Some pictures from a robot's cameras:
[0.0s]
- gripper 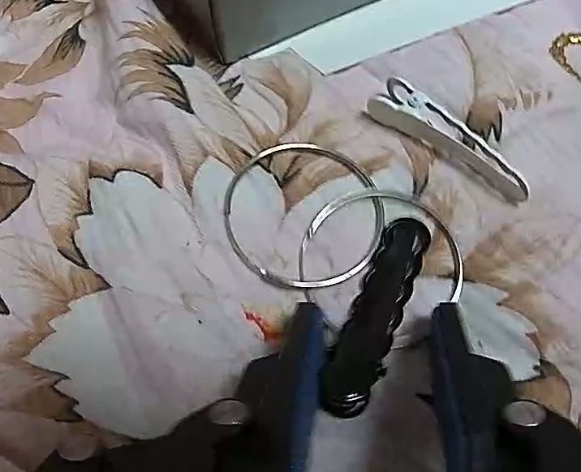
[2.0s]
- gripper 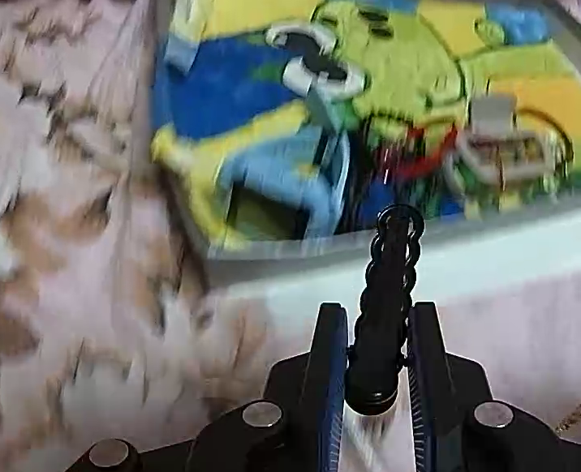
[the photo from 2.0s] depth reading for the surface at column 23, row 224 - 22.2 centimetres
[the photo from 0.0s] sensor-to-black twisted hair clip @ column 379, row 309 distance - 11.9 centimetres
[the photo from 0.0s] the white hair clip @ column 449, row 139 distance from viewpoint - 14.5 centimetres
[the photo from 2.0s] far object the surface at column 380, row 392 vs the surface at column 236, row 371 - the surface at column 236, row 371
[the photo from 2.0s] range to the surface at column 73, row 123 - 26.5 centimetres
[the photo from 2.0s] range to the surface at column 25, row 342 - 18.5 centimetres
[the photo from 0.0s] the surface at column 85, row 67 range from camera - 16.6 centimetres
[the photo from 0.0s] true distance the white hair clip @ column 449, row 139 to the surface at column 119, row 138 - 10.2 centimetres
